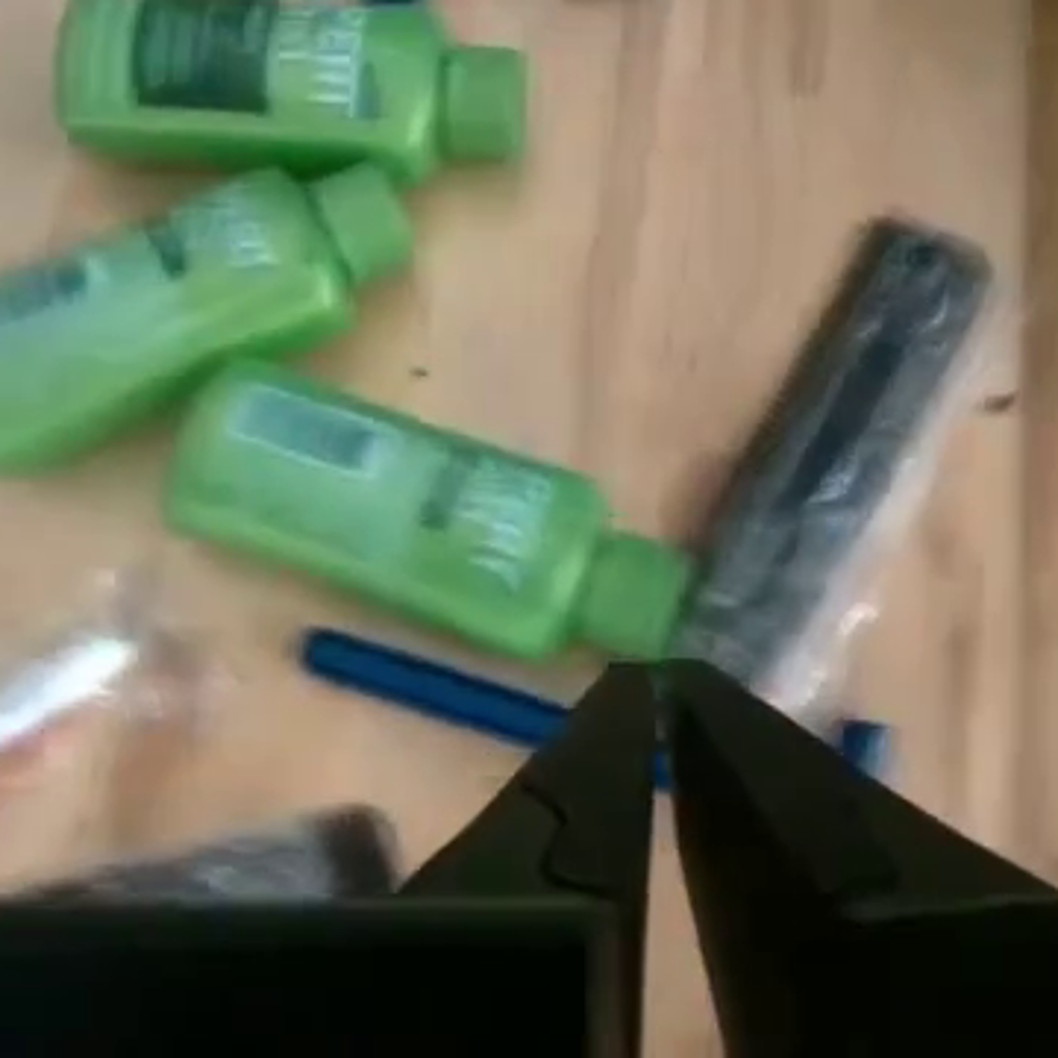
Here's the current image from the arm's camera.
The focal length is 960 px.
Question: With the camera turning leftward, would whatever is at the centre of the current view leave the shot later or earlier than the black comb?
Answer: later

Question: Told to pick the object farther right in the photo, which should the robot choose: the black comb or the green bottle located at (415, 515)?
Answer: the black comb

